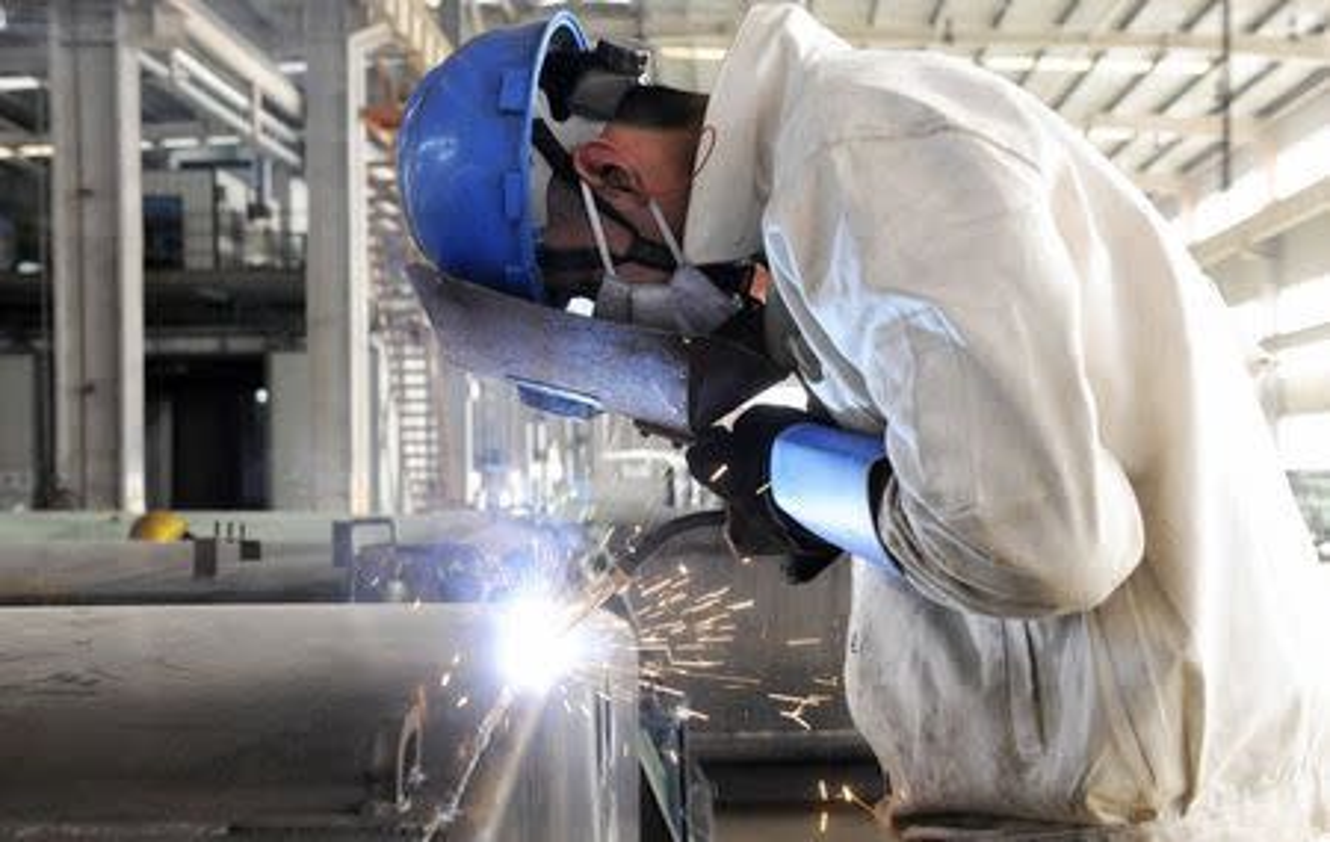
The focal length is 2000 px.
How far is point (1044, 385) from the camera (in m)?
1.261
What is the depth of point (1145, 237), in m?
1.385
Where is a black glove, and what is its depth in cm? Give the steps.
Location: (752, 491)
Edges: (719, 426), (799, 580)
Size in pixels = √((799 − 719)² + (580 − 426)²) = 174 px
Actual size ≈ 14.1 cm
Depth = focal length × actual size ÷ size in pixels = 2000 × 14.1 ÷ 174 = 162.1 cm
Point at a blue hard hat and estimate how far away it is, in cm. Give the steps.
Location: (480, 155)
Edges: (462, 276), (498, 31)
Size in pixels = √((498 − 462)² + (276 − 31)²) = 248 px
Actual size ≈ 20.0 cm
Depth = focal length × actual size ÷ size in pixels = 2000 × 20.0 ÷ 248 = 161.3 cm
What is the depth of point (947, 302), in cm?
125.9
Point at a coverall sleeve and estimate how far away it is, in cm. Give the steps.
Location: (964, 364)
Edges: (870, 140), (1059, 613)
Size in pixels = √((1059 − 870)² + (613 − 140)²) = 509 px
Actual size ≈ 32.5 cm
Depth = focal length × actual size ÷ size in pixels = 2000 × 32.5 ÷ 509 = 127.7 cm
